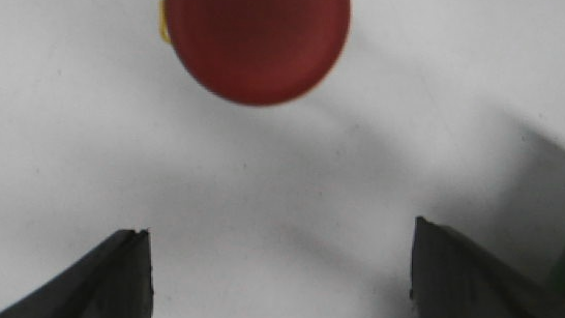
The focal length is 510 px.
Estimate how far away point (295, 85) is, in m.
0.109
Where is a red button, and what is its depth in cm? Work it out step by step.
Location: (256, 5)
Edges: (165, 11), (349, 11)
Size in pixels = 349 - 165 = 184 px
True size ≈ 3.8 cm
Distance from the camera = focal length × true size / size in pixels = 510 × 3.8 / 184 = 10.5 cm
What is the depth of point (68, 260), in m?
0.187
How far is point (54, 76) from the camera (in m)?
0.173
